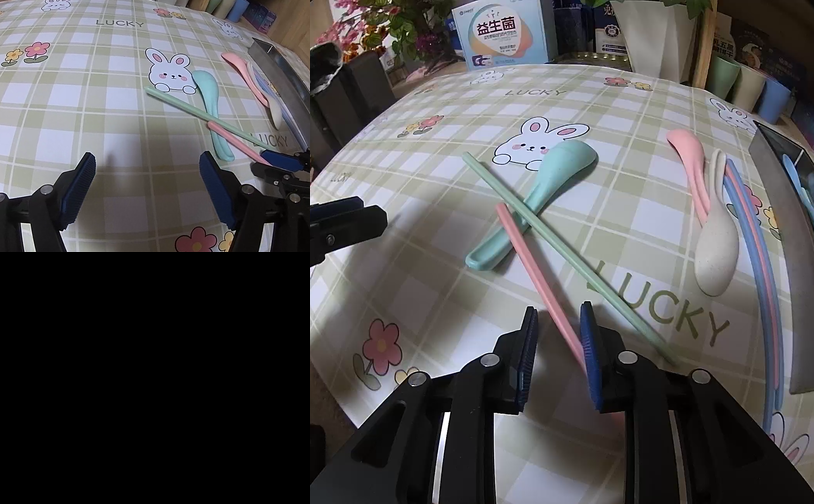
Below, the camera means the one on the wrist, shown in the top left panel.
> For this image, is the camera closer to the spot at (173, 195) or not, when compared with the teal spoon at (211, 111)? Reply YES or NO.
YES
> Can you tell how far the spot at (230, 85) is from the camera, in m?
0.269 m
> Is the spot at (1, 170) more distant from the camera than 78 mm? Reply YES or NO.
YES
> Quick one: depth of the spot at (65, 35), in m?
0.238 m
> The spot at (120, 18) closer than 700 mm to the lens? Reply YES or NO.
YES
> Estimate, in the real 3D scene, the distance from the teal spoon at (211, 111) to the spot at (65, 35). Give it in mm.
256 mm
